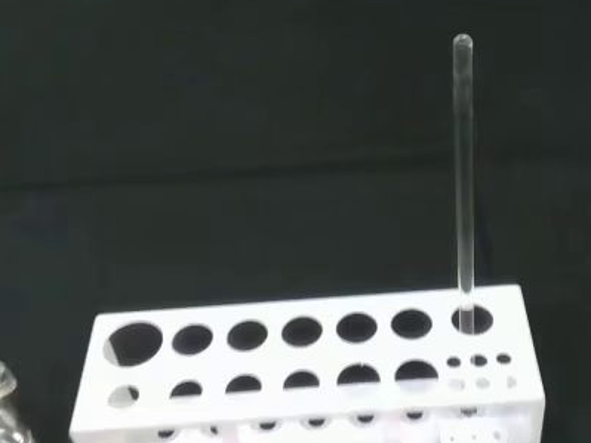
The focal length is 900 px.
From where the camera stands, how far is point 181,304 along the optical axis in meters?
0.614

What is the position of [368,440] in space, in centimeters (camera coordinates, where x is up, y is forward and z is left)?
(-11.3, 46.7, -3.7)

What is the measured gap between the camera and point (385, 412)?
439 millimetres

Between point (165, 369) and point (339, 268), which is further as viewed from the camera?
point (339, 268)

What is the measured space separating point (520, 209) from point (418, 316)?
0.642 ft

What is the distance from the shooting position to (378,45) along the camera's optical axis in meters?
0.805

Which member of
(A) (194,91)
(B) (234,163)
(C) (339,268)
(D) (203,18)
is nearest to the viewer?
(C) (339,268)

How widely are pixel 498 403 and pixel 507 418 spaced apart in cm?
1.7

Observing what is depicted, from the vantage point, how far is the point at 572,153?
26.74 inches

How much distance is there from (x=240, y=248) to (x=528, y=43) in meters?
0.333

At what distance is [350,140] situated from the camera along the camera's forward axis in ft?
2.350

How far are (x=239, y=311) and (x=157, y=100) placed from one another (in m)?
0.339

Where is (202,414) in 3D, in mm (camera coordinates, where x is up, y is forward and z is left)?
(-93, 446, 45)

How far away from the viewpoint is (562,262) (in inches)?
23.75

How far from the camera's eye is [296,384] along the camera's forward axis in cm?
46.1

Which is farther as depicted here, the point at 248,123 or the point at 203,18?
the point at 203,18

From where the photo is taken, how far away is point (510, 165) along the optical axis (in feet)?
2.220

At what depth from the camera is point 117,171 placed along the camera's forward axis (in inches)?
28.22

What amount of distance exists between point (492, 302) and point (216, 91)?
385mm

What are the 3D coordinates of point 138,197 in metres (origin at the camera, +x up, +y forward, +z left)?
(0.018, 0.692, 0.118)

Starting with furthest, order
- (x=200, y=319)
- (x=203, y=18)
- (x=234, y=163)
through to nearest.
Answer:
(x=203, y=18) > (x=234, y=163) > (x=200, y=319)

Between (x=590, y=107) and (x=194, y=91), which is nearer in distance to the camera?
(x=590, y=107)

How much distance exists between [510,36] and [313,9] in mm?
189
